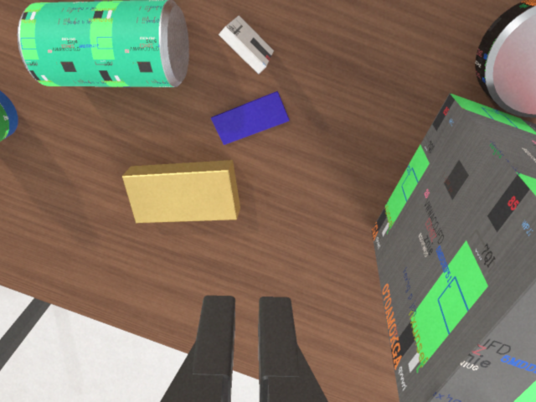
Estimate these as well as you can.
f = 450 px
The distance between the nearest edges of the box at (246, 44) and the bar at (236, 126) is 3 cm.
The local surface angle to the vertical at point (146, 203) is 90 degrees.
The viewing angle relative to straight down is 30 degrees.
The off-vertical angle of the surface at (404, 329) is 0 degrees.
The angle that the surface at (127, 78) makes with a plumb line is 50 degrees.
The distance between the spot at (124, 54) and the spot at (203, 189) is 15 cm.
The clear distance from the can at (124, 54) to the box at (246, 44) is 4 cm.
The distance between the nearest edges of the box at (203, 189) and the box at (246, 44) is 10 cm.
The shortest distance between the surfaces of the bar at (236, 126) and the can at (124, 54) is 5 cm.
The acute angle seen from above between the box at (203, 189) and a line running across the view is 6 degrees.
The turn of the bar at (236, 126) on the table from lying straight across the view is 23 degrees.
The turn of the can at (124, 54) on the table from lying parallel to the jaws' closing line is 3 degrees.
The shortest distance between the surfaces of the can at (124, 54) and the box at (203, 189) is 9 cm.
